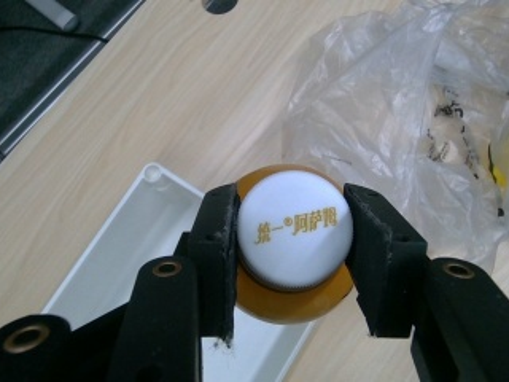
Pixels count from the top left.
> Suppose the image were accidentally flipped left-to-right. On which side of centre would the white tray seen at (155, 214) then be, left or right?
right
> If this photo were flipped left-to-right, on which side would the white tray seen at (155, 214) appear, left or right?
right
